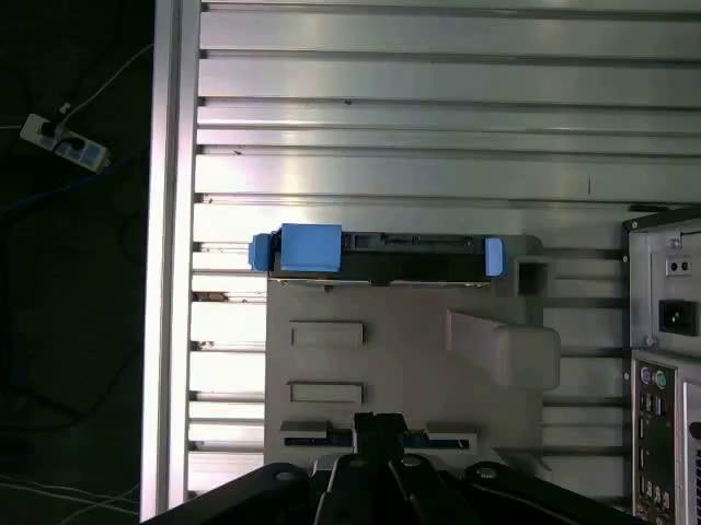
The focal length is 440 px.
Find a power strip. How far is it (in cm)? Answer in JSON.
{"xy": [66, 143], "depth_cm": 116.7}
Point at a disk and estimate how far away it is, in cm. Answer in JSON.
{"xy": [406, 248], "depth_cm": 19.5}
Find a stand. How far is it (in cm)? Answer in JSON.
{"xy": [406, 361], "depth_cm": 33.9}
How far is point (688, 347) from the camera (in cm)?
30.1
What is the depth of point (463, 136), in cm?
35.4
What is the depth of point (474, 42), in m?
0.356
